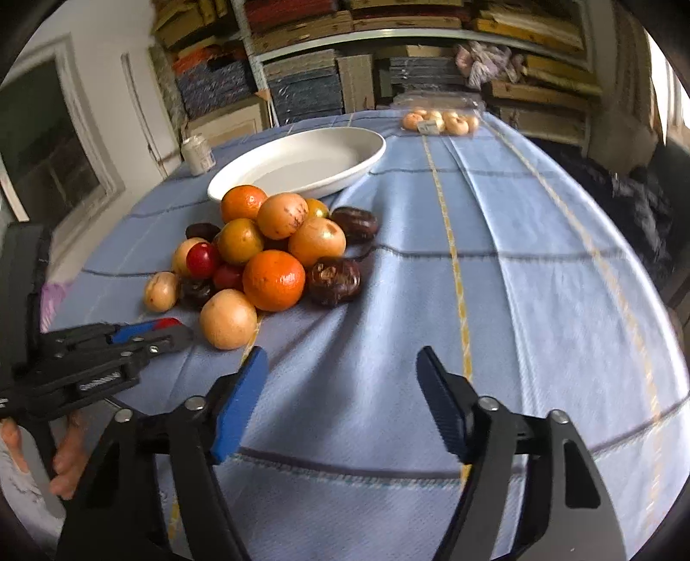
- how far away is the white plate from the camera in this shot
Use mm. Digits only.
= 374
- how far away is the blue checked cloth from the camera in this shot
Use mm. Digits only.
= 112
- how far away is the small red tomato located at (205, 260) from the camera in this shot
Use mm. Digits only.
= 196
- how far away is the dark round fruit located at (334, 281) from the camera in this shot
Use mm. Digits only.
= 184
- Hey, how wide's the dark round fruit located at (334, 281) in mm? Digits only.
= 38
